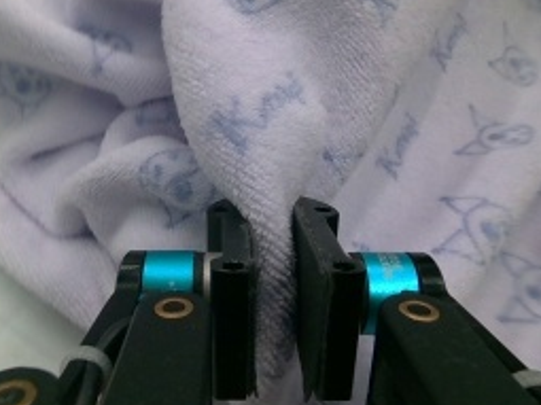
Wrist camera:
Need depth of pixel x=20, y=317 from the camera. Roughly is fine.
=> 5in
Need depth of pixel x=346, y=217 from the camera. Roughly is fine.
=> 5in
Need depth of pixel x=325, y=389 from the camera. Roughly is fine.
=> 3in
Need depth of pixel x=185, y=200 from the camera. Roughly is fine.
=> 4in
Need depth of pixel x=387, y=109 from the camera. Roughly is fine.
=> 5in
